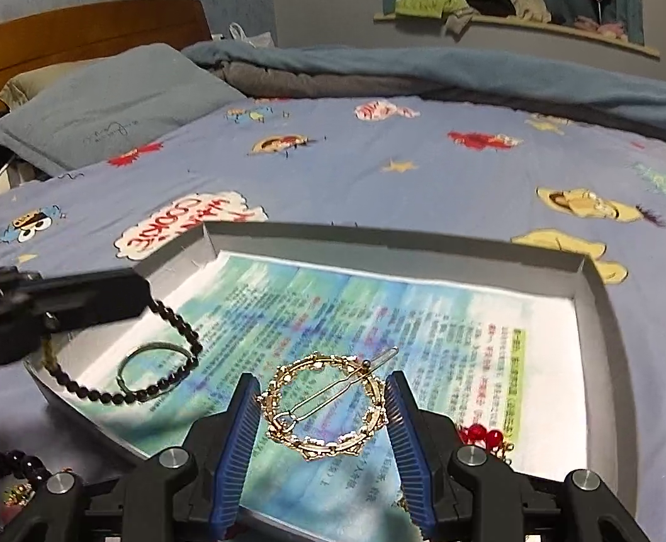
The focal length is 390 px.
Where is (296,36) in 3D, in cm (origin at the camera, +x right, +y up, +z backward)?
(-21.6, 147.4, -210.4)

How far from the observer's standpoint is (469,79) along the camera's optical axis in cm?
88.5

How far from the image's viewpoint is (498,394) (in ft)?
0.550

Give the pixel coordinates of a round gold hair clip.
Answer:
(320, 407)

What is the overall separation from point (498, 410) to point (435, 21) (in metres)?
2.185

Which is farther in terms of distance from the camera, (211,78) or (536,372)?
(211,78)

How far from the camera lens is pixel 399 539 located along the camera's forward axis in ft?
0.374

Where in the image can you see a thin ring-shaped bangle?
(150, 362)

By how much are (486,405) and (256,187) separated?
0.375 meters

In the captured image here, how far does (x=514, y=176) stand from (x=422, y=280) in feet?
0.910

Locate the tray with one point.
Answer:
(597, 312)

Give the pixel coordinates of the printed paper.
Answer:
[387, 319]

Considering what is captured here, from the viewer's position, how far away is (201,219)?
38.5cm

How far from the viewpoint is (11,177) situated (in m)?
0.677

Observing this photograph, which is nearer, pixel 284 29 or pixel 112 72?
pixel 112 72

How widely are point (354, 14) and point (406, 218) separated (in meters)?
2.115

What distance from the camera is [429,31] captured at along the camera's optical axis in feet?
5.869

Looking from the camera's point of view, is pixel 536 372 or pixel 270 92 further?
pixel 270 92

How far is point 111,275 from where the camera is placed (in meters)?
0.122

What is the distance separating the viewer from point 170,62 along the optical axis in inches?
40.11

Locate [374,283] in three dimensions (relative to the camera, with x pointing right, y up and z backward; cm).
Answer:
(2.8, -0.8, -25.8)
